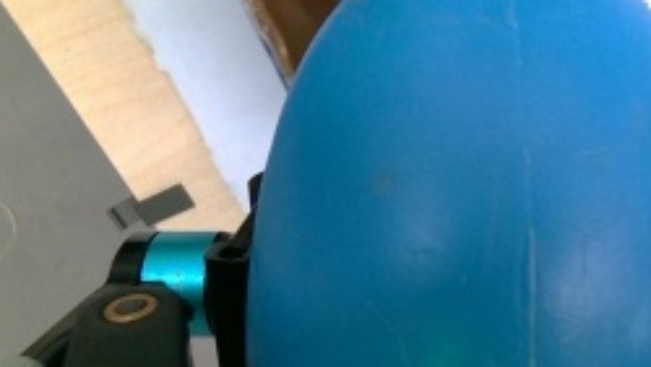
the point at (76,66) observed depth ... 41 centimetres
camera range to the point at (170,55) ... 39 centimetres
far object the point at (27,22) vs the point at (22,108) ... the point at (22,108)
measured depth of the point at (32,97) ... 132 centimetres
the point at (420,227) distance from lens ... 6 centimetres
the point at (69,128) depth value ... 133 centimetres
